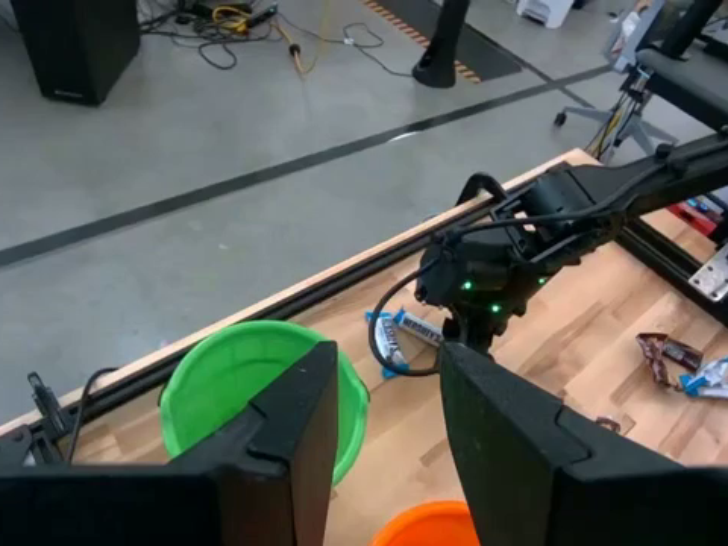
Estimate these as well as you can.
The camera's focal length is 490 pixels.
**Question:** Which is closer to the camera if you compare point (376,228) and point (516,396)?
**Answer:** point (516,396)

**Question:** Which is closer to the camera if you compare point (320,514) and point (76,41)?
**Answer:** point (320,514)

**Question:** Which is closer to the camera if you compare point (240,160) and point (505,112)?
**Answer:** point (240,160)

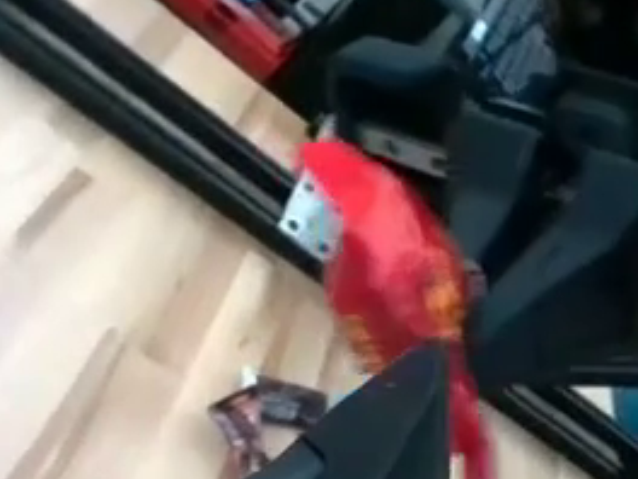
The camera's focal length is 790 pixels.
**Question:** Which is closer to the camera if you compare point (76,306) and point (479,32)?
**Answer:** point (76,306)

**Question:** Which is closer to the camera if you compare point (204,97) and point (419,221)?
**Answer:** point (419,221)

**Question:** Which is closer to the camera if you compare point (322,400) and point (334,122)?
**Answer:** point (334,122)

